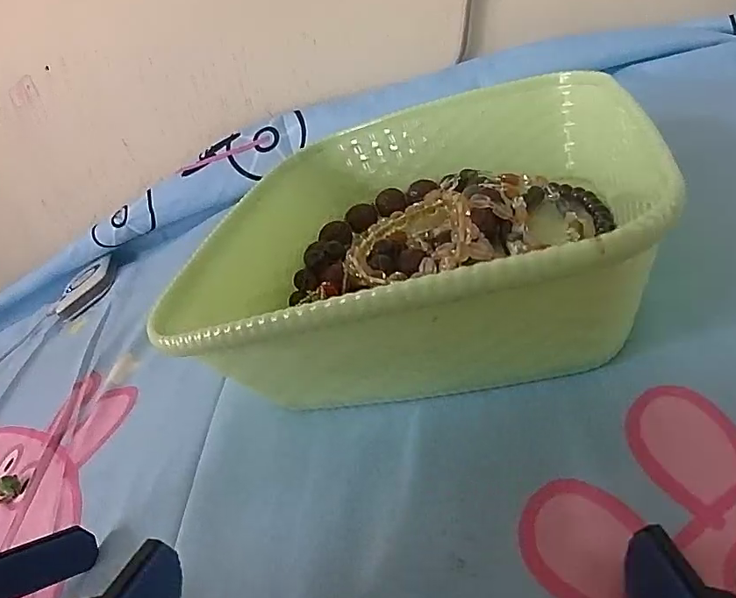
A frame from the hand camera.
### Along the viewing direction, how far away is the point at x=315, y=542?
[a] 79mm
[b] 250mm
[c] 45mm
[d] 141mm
[d] 141mm

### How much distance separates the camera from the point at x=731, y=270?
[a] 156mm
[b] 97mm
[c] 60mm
[a] 156mm

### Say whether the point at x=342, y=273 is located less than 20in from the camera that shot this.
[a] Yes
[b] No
[a] Yes

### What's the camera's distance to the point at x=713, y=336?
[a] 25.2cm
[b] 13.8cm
[b] 13.8cm

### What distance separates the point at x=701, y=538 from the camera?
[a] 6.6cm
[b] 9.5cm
[b] 9.5cm

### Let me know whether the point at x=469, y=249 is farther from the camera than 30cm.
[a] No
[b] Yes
[a] No

